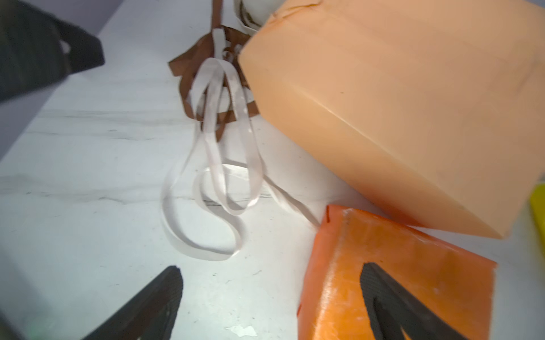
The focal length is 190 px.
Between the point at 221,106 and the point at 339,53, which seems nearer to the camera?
the point at 339,53

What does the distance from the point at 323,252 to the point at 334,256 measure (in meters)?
0.022

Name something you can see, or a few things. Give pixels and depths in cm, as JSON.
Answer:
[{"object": "bright orange box", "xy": [383, 250], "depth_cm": 17.0}]

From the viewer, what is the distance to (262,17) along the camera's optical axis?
0.317 m

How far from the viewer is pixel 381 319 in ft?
0.266

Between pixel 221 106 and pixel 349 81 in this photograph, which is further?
pixel 221 106

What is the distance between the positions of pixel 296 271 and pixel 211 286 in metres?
0.114

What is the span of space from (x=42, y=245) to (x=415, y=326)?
463mm

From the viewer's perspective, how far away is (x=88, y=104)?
345 millimetres

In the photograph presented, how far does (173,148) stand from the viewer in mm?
305

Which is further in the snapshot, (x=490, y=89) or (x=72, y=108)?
(x=72, y=108)

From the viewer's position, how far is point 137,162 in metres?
0.307

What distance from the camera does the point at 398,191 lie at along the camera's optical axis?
6.70 inches

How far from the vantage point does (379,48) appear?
15.7 centimetres

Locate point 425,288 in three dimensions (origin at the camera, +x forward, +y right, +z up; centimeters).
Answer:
(16.0, 13.1, -9.6)

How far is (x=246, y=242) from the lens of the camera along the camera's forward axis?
10.25 inches

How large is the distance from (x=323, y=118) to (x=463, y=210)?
0.114 meters

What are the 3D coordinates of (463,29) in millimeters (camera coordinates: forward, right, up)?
(150, 154, 101)
